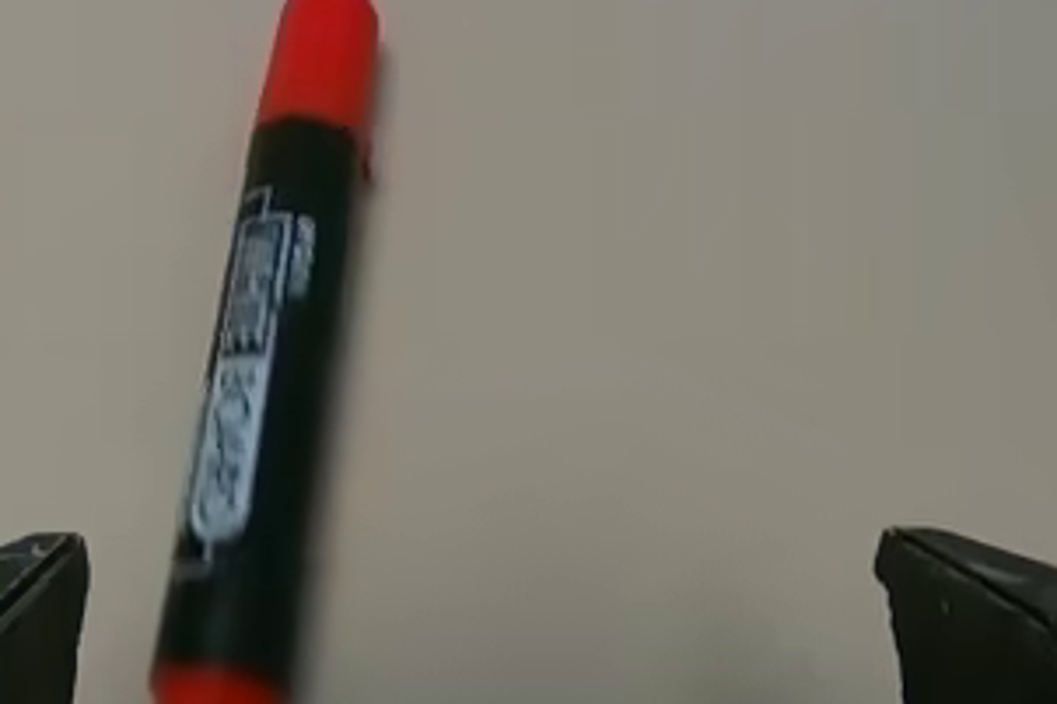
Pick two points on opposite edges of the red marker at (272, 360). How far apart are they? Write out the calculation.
True span: about 1.7 cm
Endpoints: (214, 350), (331, 371)
Span in pixels = sqrt((331 - 214)^2 + (371 - 350)^2) = 119 px
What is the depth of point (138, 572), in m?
0.190
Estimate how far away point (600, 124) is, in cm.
23.9
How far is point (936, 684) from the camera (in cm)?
11.1
